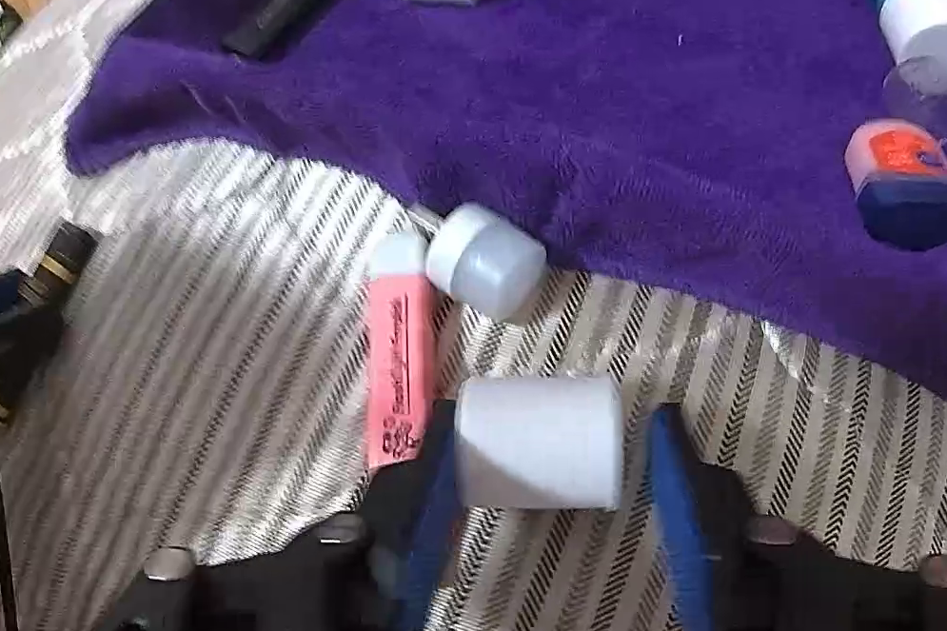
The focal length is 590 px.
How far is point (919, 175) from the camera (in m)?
0.14
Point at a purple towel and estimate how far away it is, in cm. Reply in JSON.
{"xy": [641, 51], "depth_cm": 18.8}
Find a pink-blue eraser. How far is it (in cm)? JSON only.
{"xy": [908, 180], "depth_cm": 13.8}
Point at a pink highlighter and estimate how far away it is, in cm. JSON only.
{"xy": [399, 351], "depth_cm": 13.0}
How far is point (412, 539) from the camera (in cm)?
7.6
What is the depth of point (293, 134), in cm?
15.6
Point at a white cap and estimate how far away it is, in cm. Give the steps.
Position in the image: (539, 453)
Edges: (455, 442), (623, 442)
Span in the image = 623 - 455 = 168 px
Real span ~ 3.1 cm
Depth = focal length * real span / span in the image = 590 * 3.1 / 168 = 10.9 cm
